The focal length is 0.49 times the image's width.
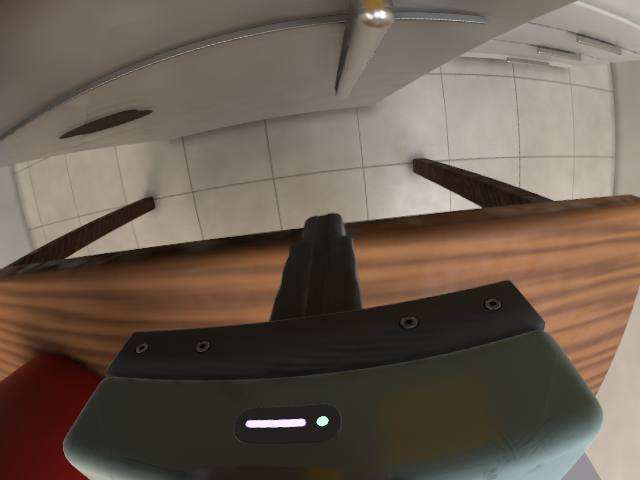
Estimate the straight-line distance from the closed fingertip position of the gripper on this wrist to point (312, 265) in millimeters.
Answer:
62

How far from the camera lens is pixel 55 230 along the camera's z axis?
3.606 feet

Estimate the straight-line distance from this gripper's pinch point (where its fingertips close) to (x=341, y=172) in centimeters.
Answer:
85.5

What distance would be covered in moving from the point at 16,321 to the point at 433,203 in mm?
1130

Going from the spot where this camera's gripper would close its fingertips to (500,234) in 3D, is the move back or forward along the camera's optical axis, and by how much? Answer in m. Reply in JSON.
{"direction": "forward", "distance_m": 0.024}

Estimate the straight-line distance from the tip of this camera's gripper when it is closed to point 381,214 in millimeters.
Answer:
896

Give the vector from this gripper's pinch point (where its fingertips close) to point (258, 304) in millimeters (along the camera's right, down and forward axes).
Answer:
(-51, 53, 47)

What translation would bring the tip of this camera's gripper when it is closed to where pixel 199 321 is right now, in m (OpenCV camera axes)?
(-0.103, 0.071, 0.054)

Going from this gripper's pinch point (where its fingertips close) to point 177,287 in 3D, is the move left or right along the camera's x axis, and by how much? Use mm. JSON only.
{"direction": "left", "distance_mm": 117}

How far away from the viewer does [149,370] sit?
0.066 meters

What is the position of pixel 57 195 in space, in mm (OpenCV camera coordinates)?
(-1173, -199, 1044)

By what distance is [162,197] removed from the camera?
1046 millimetres

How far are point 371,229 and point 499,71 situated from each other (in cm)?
105.4

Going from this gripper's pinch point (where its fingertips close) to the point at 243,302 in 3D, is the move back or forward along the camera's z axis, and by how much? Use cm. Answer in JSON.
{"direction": "forward", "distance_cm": 4.7}

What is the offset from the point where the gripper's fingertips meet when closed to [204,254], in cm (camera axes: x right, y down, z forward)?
(-9.1, 1.5, 4.0)

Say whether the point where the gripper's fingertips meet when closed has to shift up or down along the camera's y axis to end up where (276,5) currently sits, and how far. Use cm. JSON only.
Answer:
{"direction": "up", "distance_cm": 12.5}

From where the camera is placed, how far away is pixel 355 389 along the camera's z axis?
0.052m

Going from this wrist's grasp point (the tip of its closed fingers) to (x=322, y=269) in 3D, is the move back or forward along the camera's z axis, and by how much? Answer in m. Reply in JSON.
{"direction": "back", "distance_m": 0.065}

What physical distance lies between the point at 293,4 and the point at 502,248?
220 mm

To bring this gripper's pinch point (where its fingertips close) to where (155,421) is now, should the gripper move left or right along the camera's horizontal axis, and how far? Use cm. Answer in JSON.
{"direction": "left", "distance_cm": 3.7}
